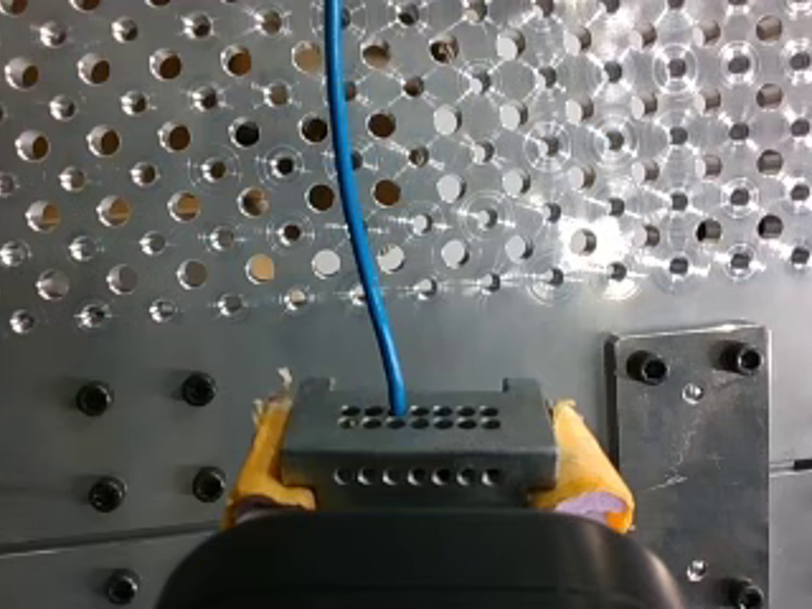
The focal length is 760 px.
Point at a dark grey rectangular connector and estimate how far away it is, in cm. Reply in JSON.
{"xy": [460, 455], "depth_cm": 11.0}
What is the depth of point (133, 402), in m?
0.23
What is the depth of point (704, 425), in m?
0.25
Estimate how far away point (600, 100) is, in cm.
23.2
